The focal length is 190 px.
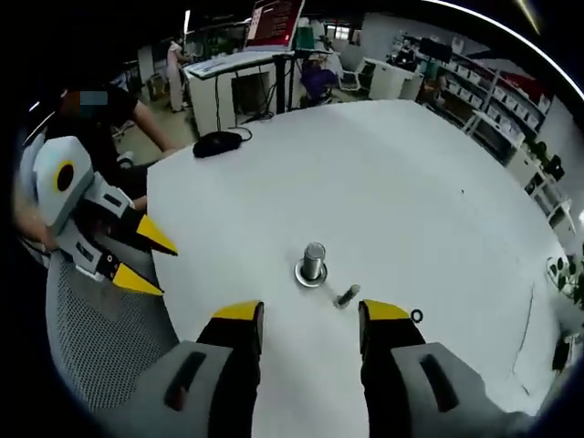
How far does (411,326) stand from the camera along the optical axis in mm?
67

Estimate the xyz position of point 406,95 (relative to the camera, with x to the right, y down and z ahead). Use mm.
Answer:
(2219, -2626, 3083)

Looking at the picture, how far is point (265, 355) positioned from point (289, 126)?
0.474 m

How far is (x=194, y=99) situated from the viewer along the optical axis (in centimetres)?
131.9

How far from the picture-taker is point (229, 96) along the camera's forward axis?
4.690 ft

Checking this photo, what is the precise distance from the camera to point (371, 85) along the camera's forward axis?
2977 mm

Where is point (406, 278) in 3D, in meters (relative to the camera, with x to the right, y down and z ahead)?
(0.137, 0.082, 0.221)

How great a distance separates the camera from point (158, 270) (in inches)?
8.23

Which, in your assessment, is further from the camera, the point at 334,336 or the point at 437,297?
the point at 437,297

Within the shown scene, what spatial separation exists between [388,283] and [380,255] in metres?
0.041

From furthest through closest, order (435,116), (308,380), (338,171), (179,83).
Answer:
1. (179,83)
2. (435,116)
3. (338,171)
4. (308,380)

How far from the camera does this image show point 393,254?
0.244 metres

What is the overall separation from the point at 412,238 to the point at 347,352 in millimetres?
190

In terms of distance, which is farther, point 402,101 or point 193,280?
point 402,101

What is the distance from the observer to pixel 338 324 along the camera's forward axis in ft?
0.616

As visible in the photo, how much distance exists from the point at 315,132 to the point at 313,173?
0.159 metres

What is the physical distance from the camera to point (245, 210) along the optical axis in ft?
0.917

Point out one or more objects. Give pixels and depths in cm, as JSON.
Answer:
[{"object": "thinner bolt", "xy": [348, 296], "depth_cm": 16.8}, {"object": "loose washer", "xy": [416, 316], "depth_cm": 18.8}, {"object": "large threaded stud", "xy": [312, 262], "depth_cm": 17.3}]
